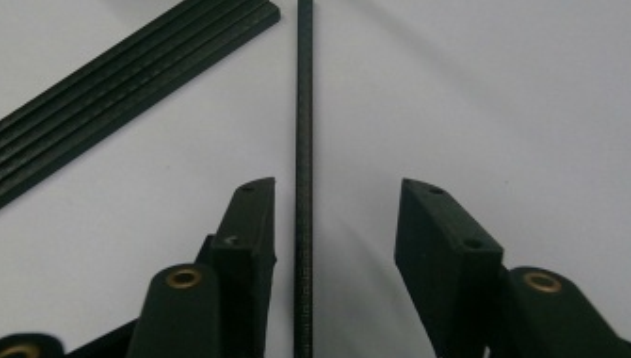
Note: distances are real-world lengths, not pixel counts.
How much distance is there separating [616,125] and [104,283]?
0.567ft

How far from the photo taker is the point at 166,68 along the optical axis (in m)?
0.147

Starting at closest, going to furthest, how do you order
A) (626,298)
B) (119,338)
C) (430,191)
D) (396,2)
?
(119,338)
(430,191)
(626,298)
(396,2)

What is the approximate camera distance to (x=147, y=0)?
6.62 inches

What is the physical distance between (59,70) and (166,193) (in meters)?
0.071

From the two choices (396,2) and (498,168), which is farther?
(396,2)

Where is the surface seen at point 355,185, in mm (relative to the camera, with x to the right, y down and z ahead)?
(12, 2, 131)

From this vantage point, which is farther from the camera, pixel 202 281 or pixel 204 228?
pixel 204 228

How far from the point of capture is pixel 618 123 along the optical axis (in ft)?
0.470

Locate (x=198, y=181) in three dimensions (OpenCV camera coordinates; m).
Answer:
(-0.038, 0.001, 0.131)

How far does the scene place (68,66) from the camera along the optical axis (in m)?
0.152

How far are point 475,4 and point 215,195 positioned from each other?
0.129 meters

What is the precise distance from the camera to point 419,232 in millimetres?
85

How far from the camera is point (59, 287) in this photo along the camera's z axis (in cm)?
11.5

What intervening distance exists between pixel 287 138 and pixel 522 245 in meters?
0.080

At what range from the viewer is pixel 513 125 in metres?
0.142

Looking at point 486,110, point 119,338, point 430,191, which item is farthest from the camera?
point 486,110

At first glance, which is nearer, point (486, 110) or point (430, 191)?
point (430, 191)

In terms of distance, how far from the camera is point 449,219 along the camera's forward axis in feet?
0.258

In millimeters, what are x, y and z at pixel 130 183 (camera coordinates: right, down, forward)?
(-60, 2, 130)

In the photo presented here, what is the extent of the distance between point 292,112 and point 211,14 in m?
0.054

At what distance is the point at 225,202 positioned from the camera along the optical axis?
128 mm

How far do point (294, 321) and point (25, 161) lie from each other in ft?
0.334
